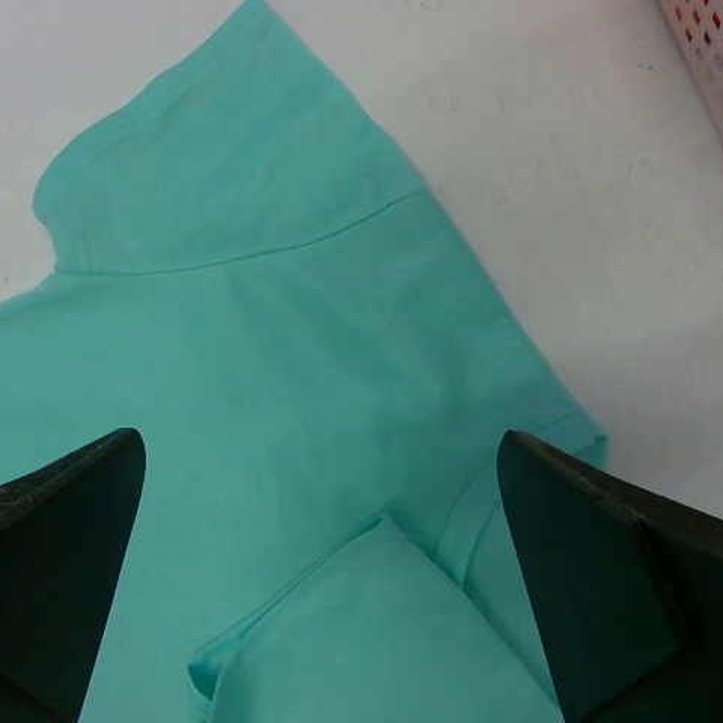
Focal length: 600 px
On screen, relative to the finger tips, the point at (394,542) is lower.
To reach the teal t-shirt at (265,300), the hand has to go left.
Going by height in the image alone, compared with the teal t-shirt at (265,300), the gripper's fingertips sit lower.
